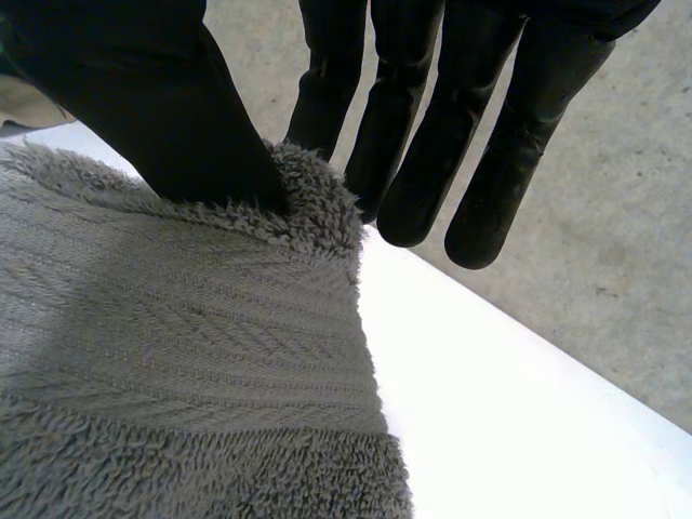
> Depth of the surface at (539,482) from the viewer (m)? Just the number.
0.348
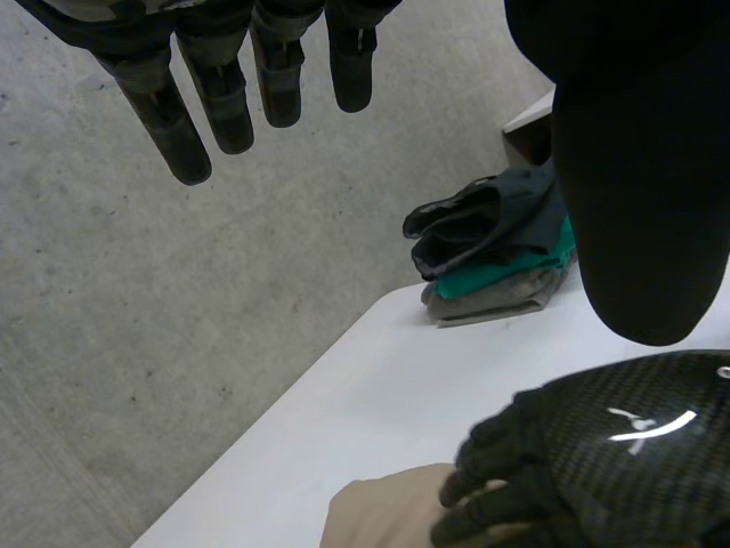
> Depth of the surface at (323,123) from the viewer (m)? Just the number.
0.994
